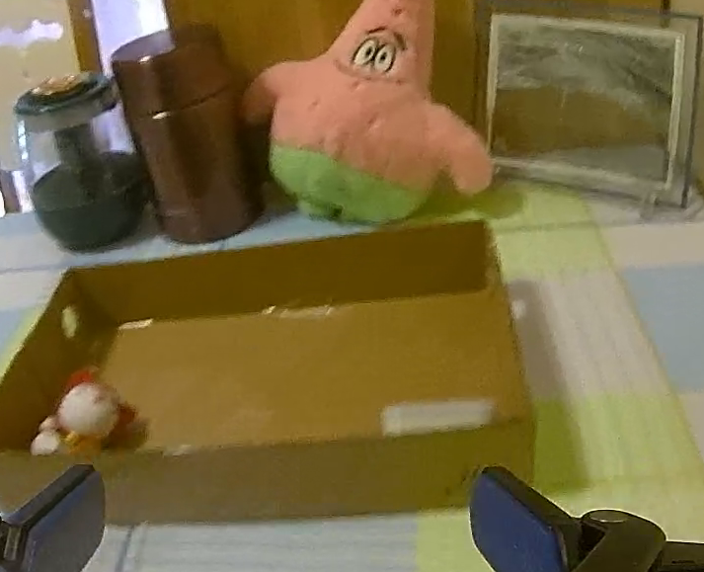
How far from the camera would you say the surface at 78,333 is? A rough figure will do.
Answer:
567 millimeters
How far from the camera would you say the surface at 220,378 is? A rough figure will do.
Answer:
527 millimeters
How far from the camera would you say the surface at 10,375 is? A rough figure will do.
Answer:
463 millimeters
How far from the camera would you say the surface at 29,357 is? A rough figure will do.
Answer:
488 millimeters
